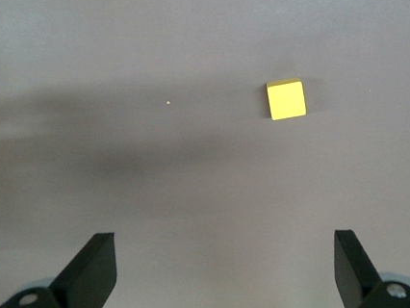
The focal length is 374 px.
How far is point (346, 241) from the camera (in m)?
0.14
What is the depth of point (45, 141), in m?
0.61
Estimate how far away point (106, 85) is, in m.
0.58
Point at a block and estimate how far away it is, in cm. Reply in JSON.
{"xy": [286, 101], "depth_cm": 53.5}
